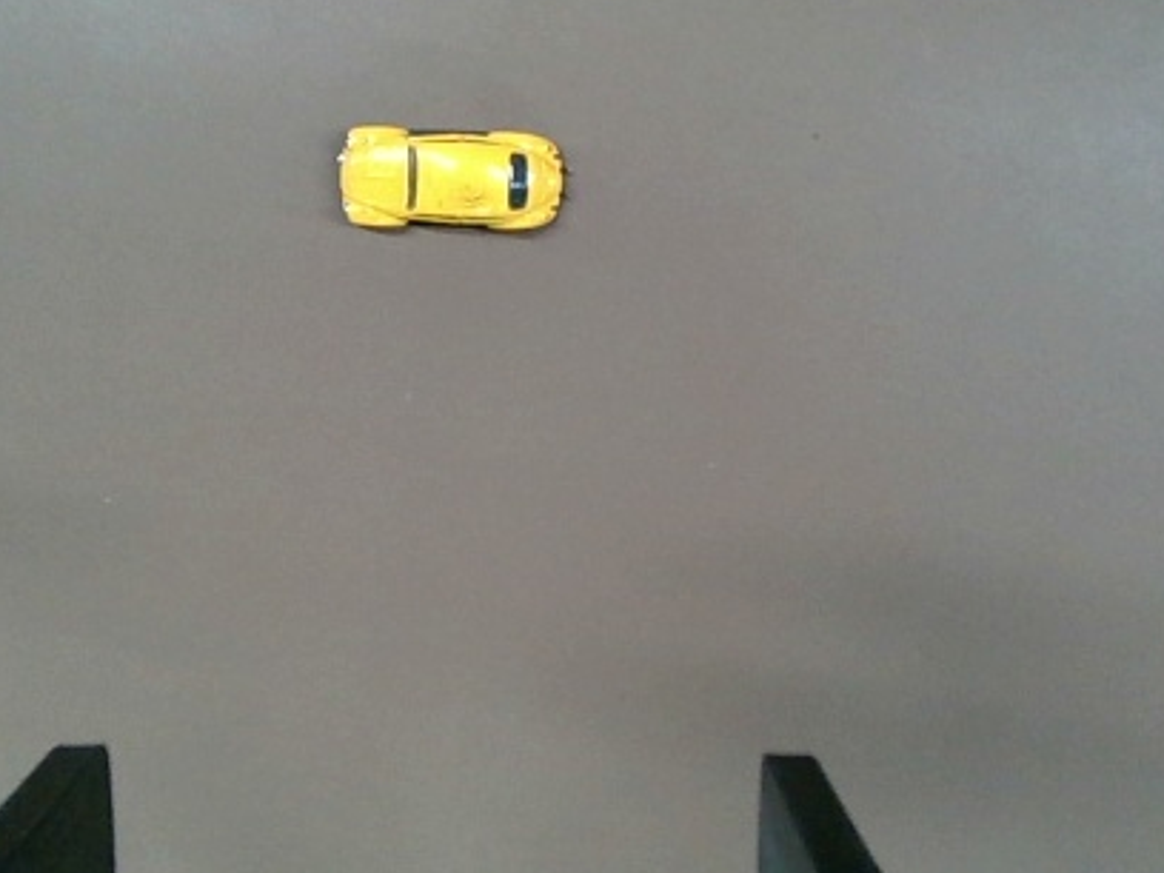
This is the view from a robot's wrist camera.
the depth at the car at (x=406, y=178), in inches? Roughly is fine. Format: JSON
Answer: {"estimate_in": 20}
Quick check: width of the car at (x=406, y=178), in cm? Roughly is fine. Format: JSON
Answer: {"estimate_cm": 4}
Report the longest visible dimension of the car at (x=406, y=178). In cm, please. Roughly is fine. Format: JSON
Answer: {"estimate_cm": 11}
